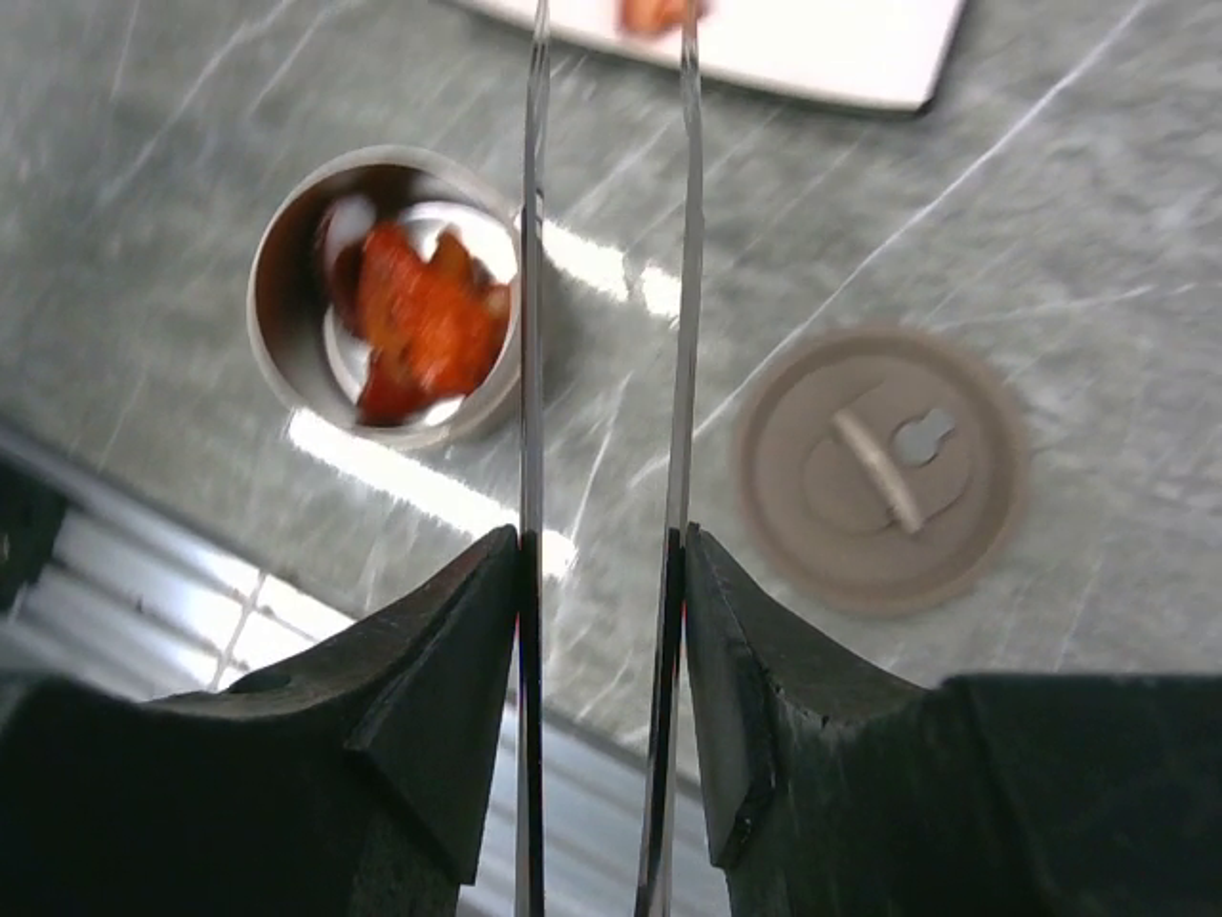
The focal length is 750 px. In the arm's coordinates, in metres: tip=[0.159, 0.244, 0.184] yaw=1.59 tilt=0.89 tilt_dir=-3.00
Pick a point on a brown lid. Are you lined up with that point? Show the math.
Brown lid: pixel (881, 438)
Going straight down, the gripper lands at: (683, 500)
Offset right in the image ≈ 0.080 m
Offset up in the image ≈ 0.025 m
Image right, in the arm's axes = (cos(yaw), sin(yaw)) = (cos(1.59), sin(1.59)) = (-0.019, 1.000)
Image up, in the arm's axes = (-sin(yaw), cos(yaw)) = (-1.000, -0.019)
Move = offset right · image right + offset up · image up = 0.080 · (-0.019, 1.000) + 0.025 · (-1.000, -0.019) = (-0.027, 0.080) m
Goal = tip + move = (0.159, 0.244) + (-0.027, 0.080) = (0.132, 0.324) m
Length of the move = √((-0.027)² + 0.080²) = 0.084 m
Lined up (within 0.02 m)? 0.084 ≥ 0.02, so no
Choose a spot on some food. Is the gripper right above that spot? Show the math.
Food: pixel (430, 319)
Going straight down, the gripper lands at: (683, 500)
Offset right in the image ≈ -0.082 m
Offset up in the image ≈ 0.068 m
Image right, in the arm's axes = (cos(yaw), sin(yaw)) = (cos(1.59), sin(1.59)) = (-0.019, 1.000)
Image up, in the arm's axes = (-sin(yaw), cos(yaw)) = (-1.000, -0.019)
Move = offset right · image right + offset up · image up = -0.082 · (-0.019, 1.000) + 0.068 · (-1.000, -0.019) = (-0.066, -0.083) m
Goal = tip + move = (0.159, 0.244) + (-0.066, -0.083) = (0.093, 0.161) m
Length of the move = √((-0.066)² + (-0.083)²) = 0.106 m
Lined up (within 0.02 m)? 0.106 ≥ 0.02, so no
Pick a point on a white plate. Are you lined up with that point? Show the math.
White plate: pixel (842, 52)
Going straight down, the gripper lands at: (683, 500)
Offset right in the image ≈ 0.066 m
Offset up in the image ≈ 0.179 m
Image right, in the arm's axes = (cos(yaw), sin(yaw)) = (cos(1.59), sin(1.59)) = (-0.019, 1.000)
Image up, in the arm's axes = (-sin(yaw), cos(yaw)) = (-1.000, -0.019)
Move = offset right · image right + offset up · image up = 0.066 · (-0.019, 1.000) + 0.179 · (-1.000, -0.019) = (-0.180, 0.063) m
Goal = tip + move = (0.159, 0.244) + (-0.180, 0.063) = (-0.021, 0.307) m
Length of the move = √((-0.180)² + 0.063²) = 0.191 m
Lined up (within 0.02 m)? 0.191 ≥ 0.02, so no
